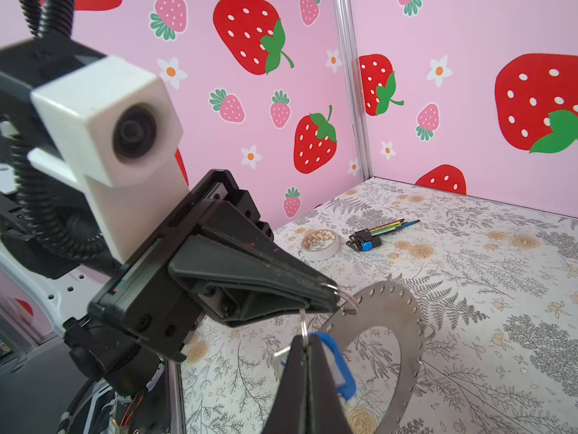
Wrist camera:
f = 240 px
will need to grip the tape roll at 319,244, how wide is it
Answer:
0.096 m
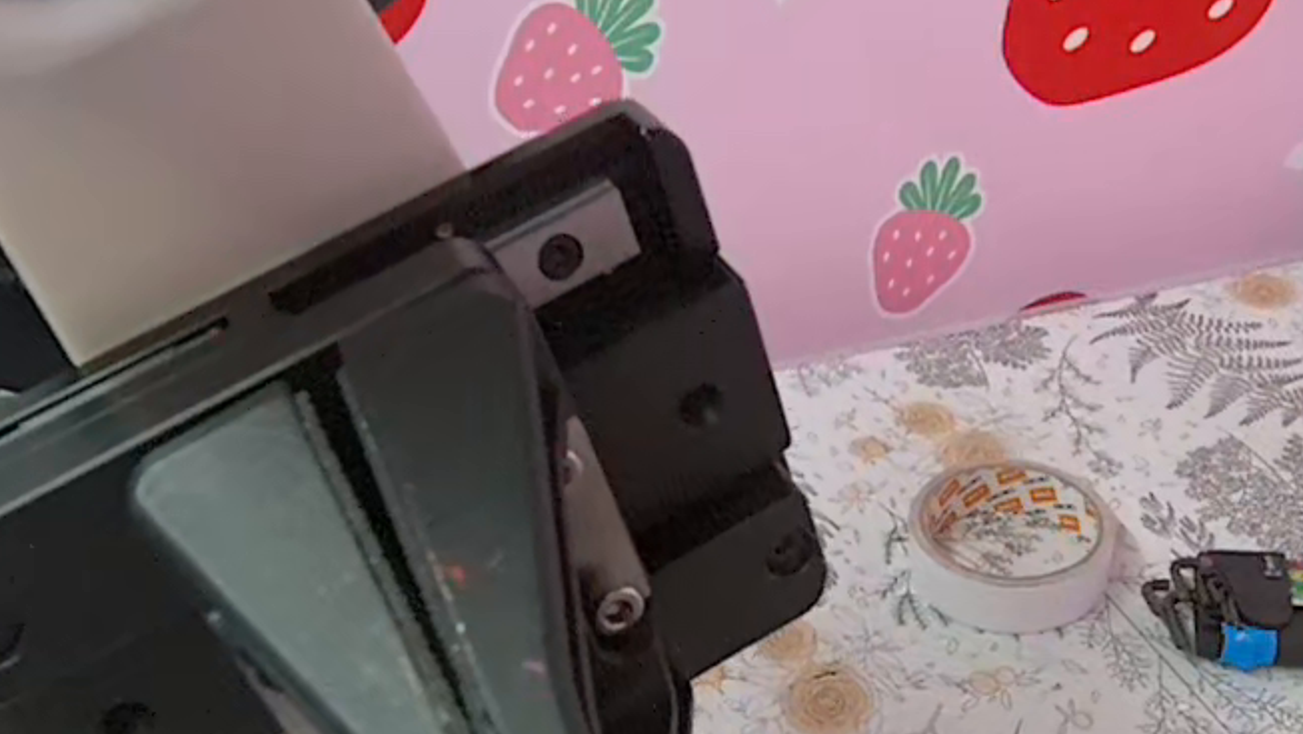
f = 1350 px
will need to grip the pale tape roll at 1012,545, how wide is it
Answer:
0.092 m
